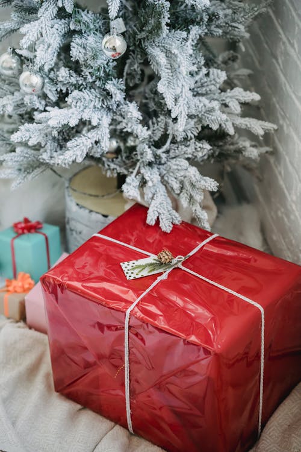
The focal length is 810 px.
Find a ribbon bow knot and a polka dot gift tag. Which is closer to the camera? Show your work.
Ribbon bow knot: pixel (19, 284), depth ≈ 191.9 cm
Polka dot gift tag: pixel (145, 267), depth ≈ 159.1 cm
Comparison: 159.1 < 191.9
Closer to the camera: polka dot gift tag
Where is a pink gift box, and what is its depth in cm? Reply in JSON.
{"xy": [37, 305], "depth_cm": 183.4}
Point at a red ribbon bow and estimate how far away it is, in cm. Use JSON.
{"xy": [27, 229], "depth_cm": 199.6}
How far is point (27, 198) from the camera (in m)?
2.123
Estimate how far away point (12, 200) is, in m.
2.102
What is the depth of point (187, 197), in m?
1.778
